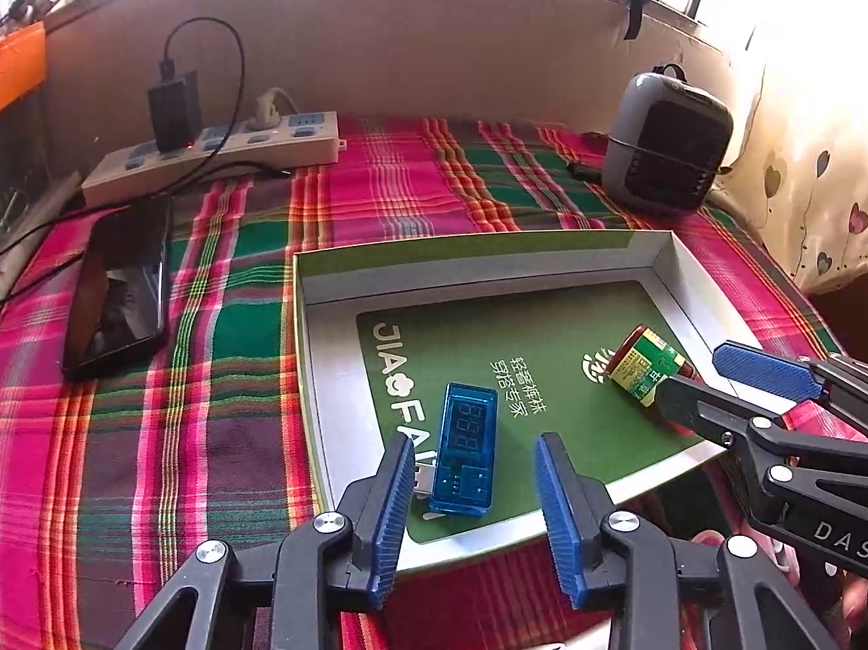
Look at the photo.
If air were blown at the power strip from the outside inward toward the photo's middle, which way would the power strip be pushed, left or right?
right
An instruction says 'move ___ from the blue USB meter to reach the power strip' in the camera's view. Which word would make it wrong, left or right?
right
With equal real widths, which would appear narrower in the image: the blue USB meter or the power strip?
the power strip
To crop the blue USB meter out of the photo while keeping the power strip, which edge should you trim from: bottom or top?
bottom
